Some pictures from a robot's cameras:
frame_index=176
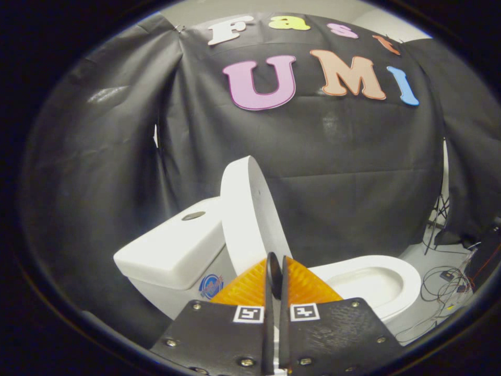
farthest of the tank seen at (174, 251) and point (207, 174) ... point (207, 174)
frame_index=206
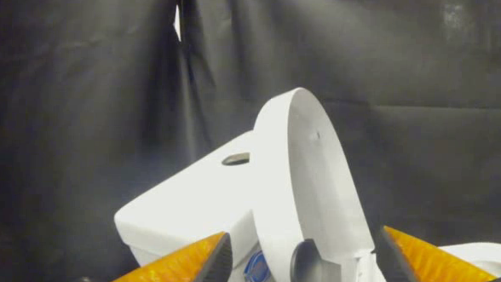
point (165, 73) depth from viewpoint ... 67 cm
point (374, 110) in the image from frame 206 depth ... 65 cm
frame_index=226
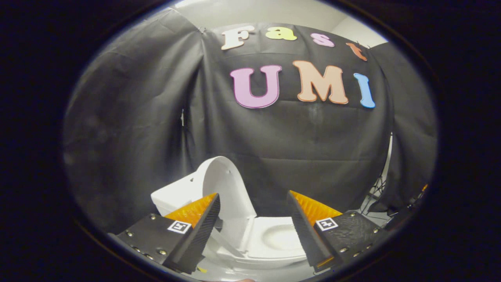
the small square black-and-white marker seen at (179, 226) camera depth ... 6 cm
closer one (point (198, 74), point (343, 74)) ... point (343, 74)
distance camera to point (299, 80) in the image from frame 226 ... 63 cm
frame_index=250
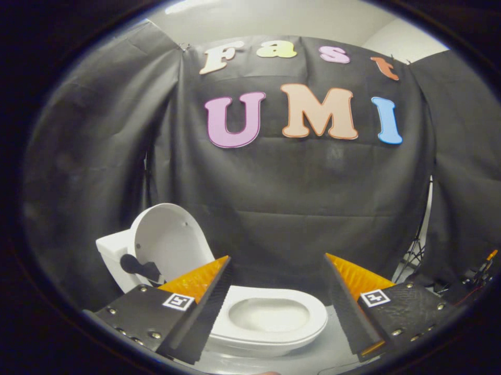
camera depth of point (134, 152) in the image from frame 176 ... 50 cm
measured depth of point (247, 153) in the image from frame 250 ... 77 cm
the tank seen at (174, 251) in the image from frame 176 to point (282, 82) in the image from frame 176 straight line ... 76 cm
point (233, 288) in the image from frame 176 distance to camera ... 9 cm
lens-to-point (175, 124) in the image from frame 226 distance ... 66 cm
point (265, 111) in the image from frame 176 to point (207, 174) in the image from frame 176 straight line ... 39 cm
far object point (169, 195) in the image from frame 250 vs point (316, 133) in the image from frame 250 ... point (169, 195) in the image from frame 250
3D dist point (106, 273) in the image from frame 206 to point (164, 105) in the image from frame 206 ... 52 cm
